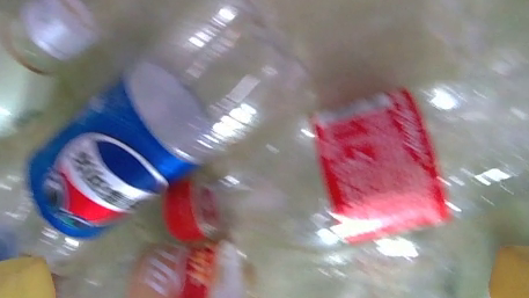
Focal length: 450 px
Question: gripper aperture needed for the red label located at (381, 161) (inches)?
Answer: ~1.8 in

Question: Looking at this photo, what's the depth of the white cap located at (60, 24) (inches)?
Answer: ~8.1 in

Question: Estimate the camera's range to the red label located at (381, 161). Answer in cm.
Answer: ~18.3 cm

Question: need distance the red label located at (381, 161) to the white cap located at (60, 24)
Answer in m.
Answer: ~0.154 m

